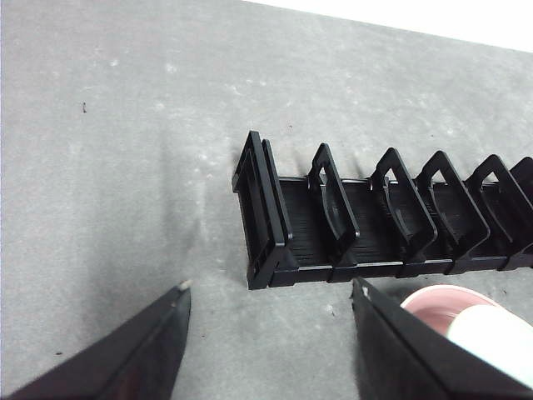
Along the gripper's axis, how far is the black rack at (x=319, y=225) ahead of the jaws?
The black rack at (x=319, y=225): 0.253 m.

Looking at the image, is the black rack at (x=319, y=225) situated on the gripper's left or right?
Going by the photo, right.

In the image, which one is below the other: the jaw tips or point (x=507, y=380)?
In the image, point (x=507, y=380) is below the jaw tips.

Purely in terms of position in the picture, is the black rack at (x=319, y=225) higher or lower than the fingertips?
In the picture, the black rack at (x=319, y=225) appears higher than the fingertips.

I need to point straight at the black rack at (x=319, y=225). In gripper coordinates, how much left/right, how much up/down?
You'd move 0.047 m right and 0.091 m down.

